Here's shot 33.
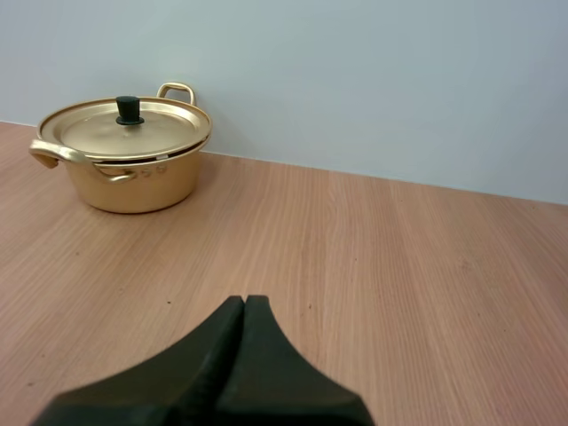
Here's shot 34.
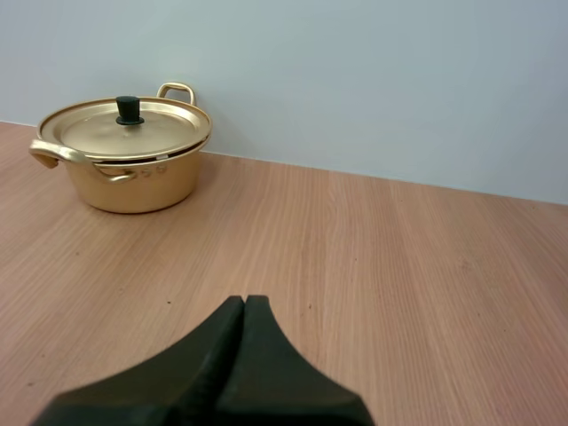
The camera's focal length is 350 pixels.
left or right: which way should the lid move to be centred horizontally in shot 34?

right

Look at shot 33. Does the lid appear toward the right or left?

left

